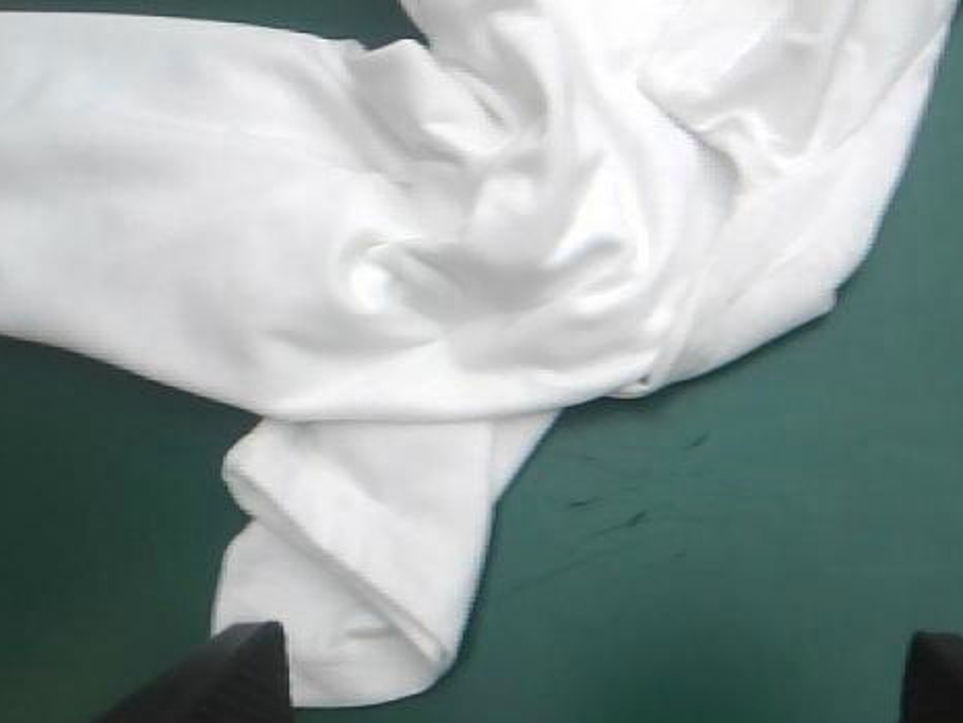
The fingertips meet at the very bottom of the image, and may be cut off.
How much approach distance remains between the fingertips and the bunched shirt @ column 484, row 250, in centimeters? Approx. 22.7 centimeters.
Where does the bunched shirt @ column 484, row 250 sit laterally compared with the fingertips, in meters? 0.035 meters left, approximately.
